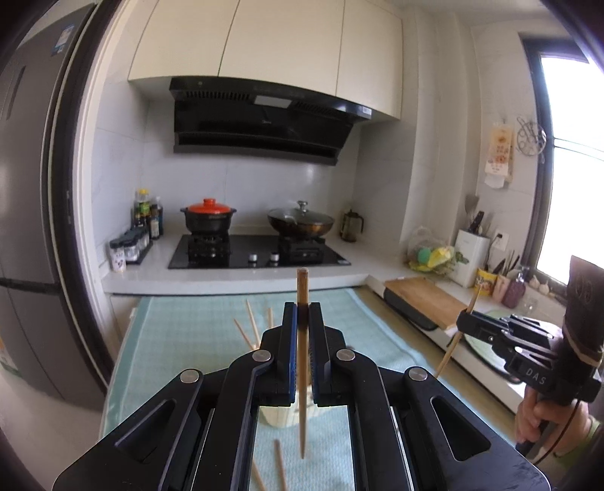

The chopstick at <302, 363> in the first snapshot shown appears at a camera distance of 113 millimetres.
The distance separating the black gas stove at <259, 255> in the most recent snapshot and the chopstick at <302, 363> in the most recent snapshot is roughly 893 millimetres.
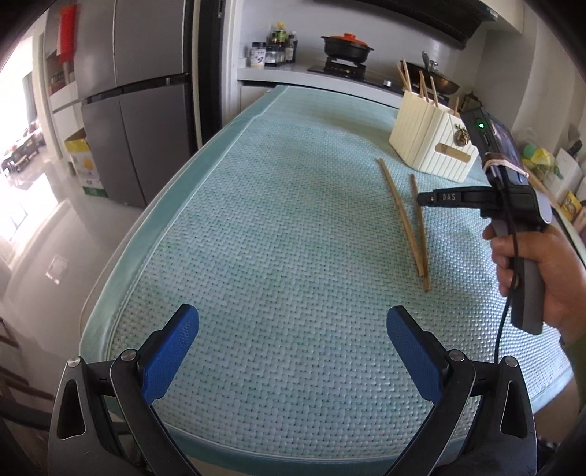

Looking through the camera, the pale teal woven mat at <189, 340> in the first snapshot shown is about 528 millimetres away.
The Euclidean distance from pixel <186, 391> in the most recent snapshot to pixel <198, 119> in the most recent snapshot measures 927 millimetres.
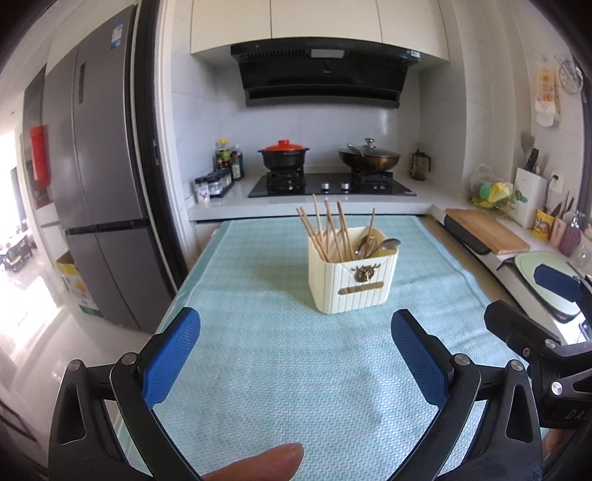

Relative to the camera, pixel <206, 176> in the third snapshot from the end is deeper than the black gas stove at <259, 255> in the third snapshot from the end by 150 millimetres.
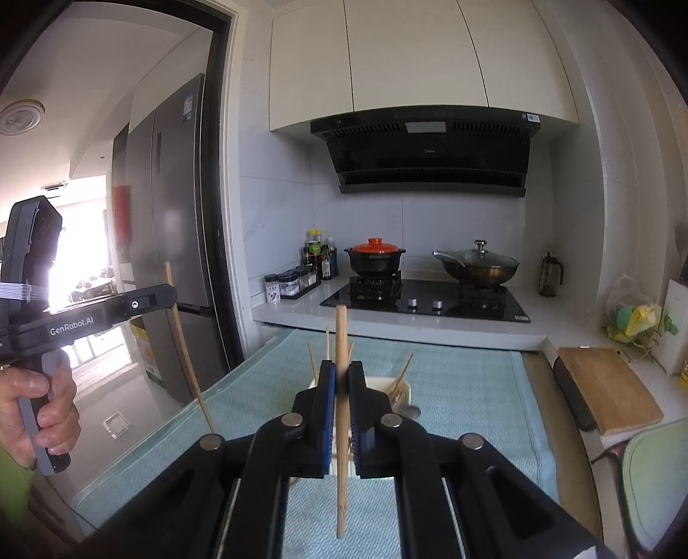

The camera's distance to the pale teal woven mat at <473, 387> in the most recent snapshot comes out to 549 millimetres.
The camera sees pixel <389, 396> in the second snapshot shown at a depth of 122 millimetres.
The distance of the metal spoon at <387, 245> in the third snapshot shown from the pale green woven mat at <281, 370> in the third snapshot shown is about 309 millimetres.
